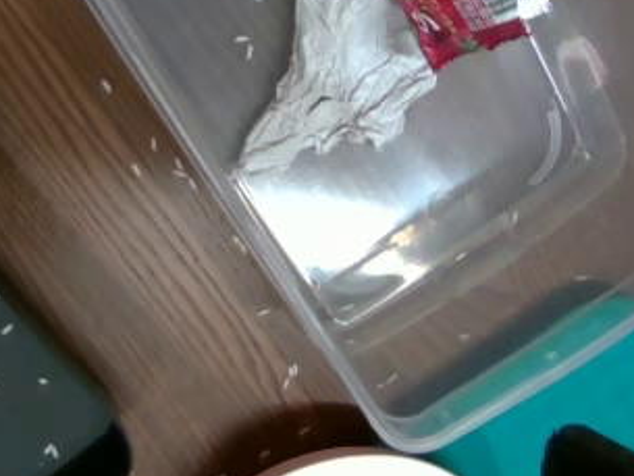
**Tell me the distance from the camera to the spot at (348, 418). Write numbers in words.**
thirty-seven centimetres

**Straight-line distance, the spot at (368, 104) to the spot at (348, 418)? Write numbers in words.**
seventeen centimetres

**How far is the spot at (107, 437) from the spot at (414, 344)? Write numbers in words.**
seventeen centimetres

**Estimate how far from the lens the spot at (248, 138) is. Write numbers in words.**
thirty-one centimetres

